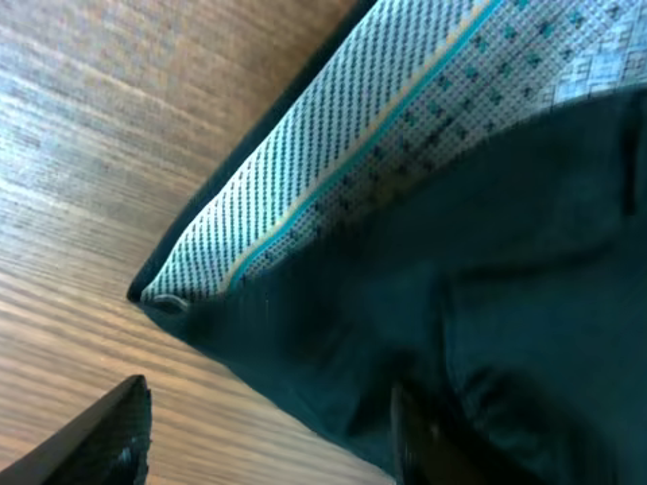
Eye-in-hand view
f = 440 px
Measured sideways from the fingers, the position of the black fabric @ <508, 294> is 7.5 cm right.
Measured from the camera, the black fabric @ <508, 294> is 13.7 cm away.
